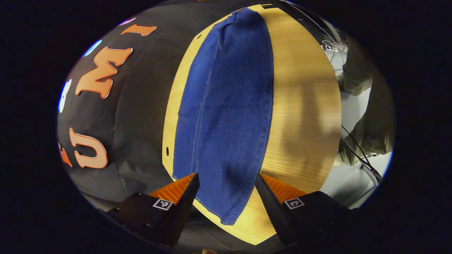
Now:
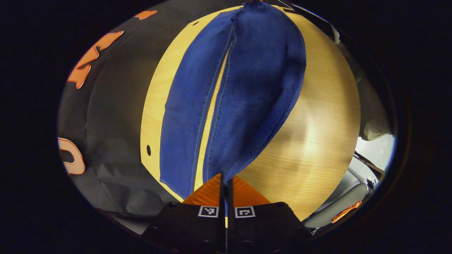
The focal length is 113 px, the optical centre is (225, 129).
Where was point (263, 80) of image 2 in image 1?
[241, 91]
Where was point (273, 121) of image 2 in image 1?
[247, 117]
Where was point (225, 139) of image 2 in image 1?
[222, 132]
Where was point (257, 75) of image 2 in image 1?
[238, 88]
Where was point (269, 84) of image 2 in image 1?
[245, 93]
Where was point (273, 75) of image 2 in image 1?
[247, 86]
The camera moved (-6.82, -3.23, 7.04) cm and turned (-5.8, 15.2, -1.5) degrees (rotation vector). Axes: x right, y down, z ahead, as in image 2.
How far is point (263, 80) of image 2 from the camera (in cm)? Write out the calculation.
Match in image 1: (241, 91)
Lens distortion: too large to triangulate
Estimated depth ≈ 12.5 cm
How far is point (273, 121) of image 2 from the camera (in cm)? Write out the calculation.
Match in image 1: (247, 117)
Lens distortion: small
Corrected for the turn = (247, 117) rotated by (5.8, -15.2, 1.5) degrees = (217, 106)
Parallax in x = 217 - 273 = -56 px
Pixels from centre = 217 - 225 = -8 px
Depth = (focal length × move right - pixels from centre × move ahead) / parallax = (113 × (-6.82) - (-8) × 7.04) / (-56) = (-770.66 - (-56.32)) / (-56) = -714.34 / (-56) = 12.8 cm
